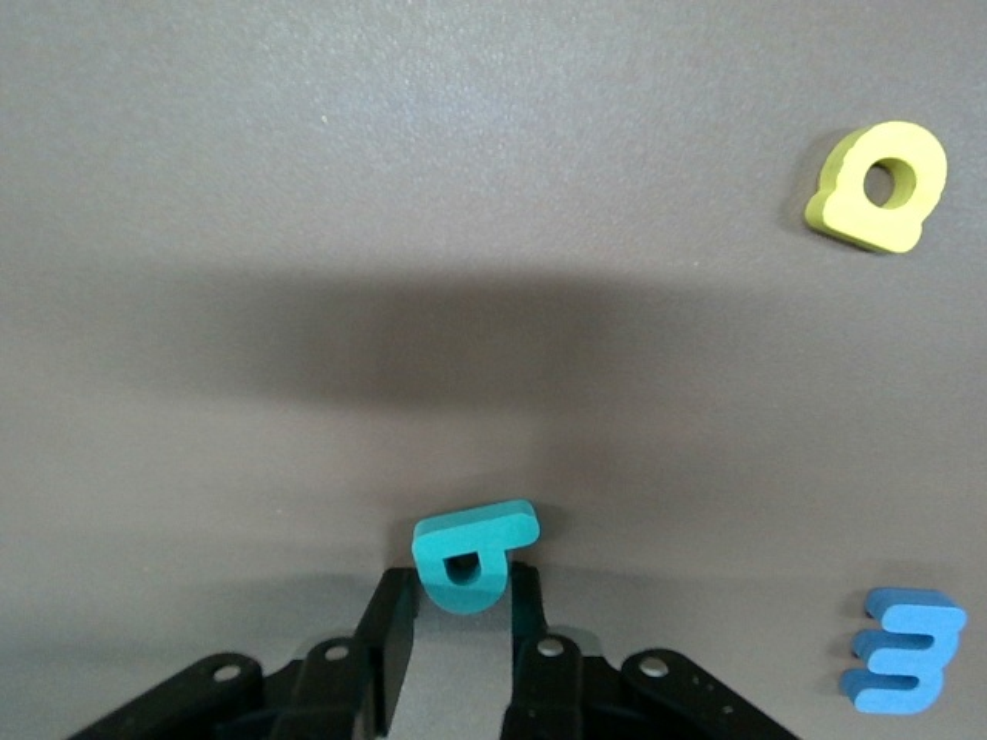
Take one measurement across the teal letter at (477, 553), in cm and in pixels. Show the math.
Actual size ≈ 2.5 cm
Opposite edges: (469, 510), (489, 606)
Size in the image = sqrt((489 - 469)^2 + (606 - 510)^2) = 98 px
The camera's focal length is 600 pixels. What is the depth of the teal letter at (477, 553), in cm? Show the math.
Depth = focal length * actual size / size in the image = 600 * 2.5 / 98 = 15.3 cm
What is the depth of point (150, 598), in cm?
15.2
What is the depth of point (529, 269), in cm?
13.3
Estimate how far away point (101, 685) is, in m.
0.158
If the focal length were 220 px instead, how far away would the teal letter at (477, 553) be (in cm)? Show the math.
Depth = focal length * actual size / size in the image = 220 * 2.5 / 98 = 5.6 cm
